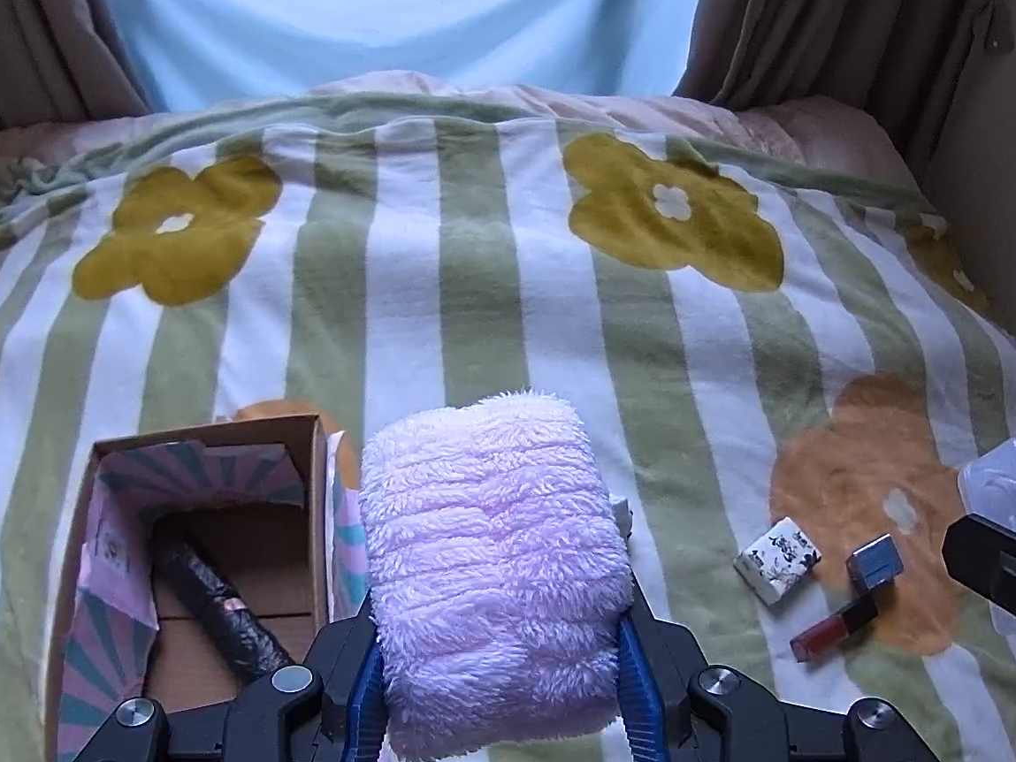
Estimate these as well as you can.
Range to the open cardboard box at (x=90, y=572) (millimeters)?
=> 248 mm
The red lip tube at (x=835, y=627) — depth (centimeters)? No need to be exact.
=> 35 cm
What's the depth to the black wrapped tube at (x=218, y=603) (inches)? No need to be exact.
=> 12 in
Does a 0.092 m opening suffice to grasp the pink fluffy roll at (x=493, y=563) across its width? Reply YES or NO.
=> YES
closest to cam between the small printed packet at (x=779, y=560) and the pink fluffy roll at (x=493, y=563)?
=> The pink fluffy roll
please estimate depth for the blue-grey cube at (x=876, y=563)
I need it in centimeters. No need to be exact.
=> 35 cm
